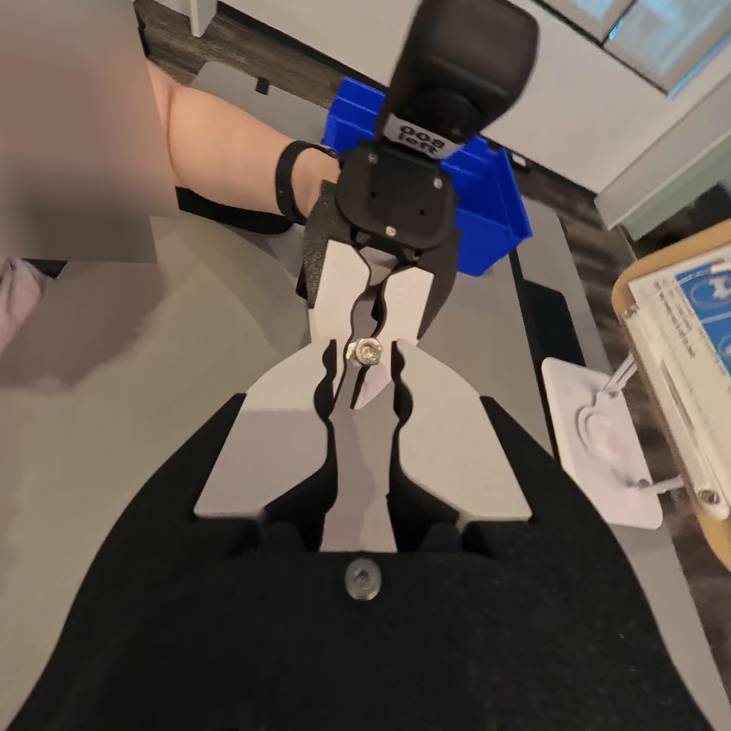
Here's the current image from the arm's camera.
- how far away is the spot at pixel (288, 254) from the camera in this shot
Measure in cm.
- 39.6 cm
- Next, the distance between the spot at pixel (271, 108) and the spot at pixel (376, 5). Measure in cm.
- 229.7 cm
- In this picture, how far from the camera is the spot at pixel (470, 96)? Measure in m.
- 0.110 m
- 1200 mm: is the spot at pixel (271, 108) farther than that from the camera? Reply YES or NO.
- NO
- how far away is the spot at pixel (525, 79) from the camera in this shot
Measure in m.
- 0.106 m
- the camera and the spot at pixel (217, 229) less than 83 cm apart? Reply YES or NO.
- YES
